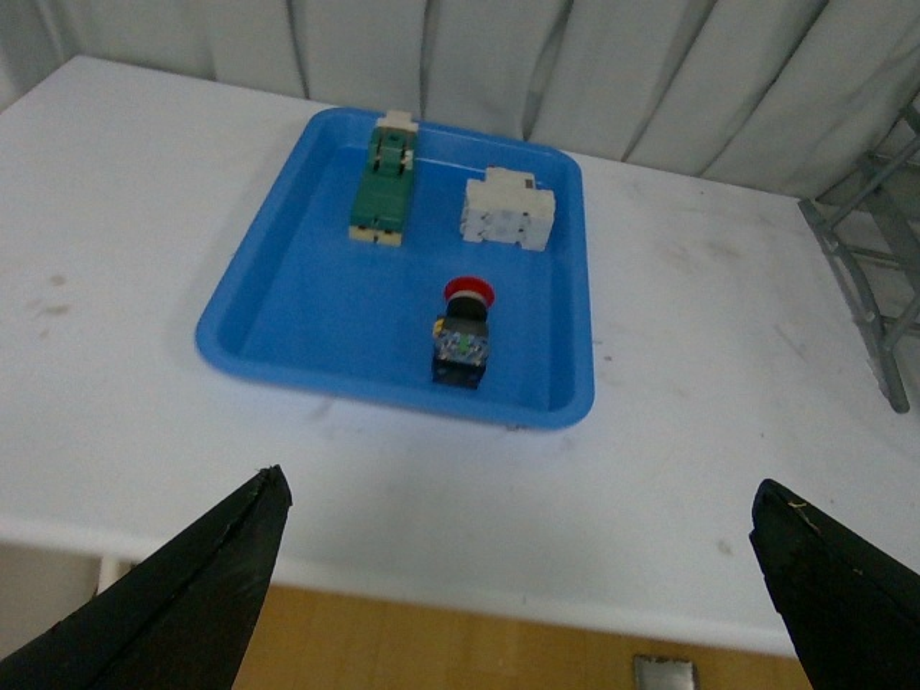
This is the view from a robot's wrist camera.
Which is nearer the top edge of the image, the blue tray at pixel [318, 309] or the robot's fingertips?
the blue tray at pixel [318, 309]
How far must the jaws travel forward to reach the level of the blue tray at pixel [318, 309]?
0.308 meters
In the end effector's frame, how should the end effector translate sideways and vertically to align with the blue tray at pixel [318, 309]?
0.113 meters left / 0.116 meters down
